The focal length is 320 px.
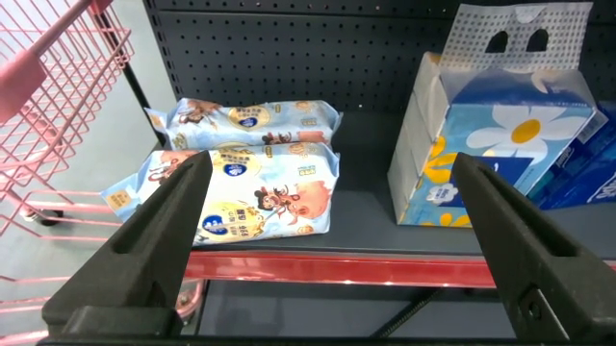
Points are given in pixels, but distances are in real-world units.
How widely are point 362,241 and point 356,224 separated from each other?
27mm

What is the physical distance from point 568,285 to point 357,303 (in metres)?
0.735

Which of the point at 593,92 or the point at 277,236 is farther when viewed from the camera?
the point at 593,92

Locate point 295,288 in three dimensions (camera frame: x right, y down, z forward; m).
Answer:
(-0.032, 0.281, 0.768)

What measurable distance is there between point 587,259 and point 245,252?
14.16 inches

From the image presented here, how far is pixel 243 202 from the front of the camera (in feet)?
1.140

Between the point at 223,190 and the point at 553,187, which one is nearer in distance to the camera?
the point at 223,190

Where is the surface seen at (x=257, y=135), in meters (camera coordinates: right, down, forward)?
(-0.064, -0.048, 0.400)

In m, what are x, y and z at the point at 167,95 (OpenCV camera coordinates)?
(-0.614, -0.340, 1.380)

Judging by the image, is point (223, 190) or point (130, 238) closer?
point (130, 238)

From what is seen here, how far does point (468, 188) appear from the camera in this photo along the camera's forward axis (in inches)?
4.65

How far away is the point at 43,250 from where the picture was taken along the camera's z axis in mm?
946

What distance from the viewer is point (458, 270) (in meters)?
0.413

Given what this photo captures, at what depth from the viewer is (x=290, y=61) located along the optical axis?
1.744 ft

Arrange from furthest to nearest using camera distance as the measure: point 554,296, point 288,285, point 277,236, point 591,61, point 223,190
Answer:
point 288,285 > point 591,61 > point 277,236 > point 223,190 > point 554,296

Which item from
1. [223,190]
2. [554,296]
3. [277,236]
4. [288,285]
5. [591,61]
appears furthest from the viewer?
[288,285]

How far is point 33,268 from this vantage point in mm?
915

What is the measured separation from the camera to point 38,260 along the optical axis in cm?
92.8

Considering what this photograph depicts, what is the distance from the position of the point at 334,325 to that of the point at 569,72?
633 mm

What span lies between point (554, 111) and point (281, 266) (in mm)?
335

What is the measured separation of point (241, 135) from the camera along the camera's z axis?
0.398 meters

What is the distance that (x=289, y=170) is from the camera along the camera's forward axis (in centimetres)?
35.3

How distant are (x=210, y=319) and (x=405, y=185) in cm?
56.5
